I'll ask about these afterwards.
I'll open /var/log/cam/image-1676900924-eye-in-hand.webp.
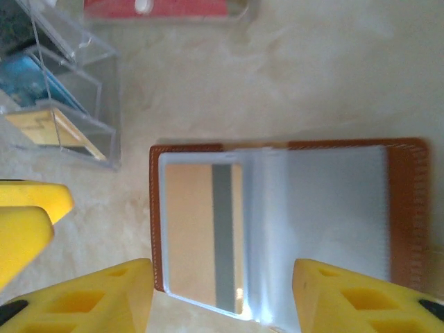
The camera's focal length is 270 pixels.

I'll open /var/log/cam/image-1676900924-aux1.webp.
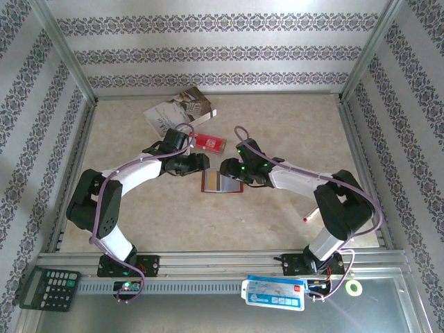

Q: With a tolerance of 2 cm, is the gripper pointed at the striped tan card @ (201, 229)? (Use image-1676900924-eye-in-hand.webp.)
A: no
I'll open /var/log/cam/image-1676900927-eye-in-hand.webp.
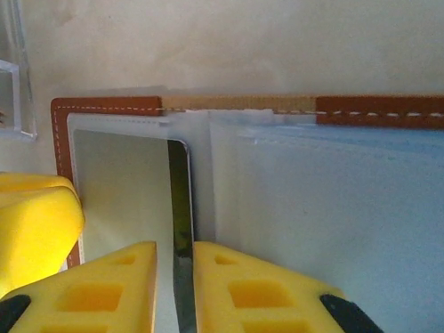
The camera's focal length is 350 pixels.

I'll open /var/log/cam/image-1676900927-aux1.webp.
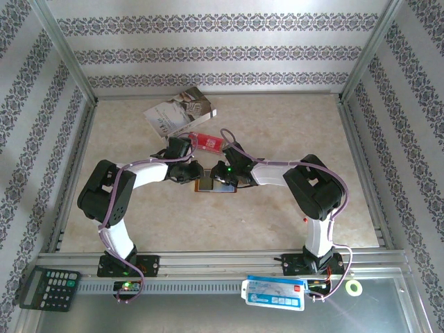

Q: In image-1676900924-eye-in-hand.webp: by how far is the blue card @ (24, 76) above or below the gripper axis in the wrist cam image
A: up by 4.8 cm
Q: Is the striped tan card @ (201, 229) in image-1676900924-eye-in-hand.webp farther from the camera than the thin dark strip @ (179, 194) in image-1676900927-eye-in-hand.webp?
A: yes
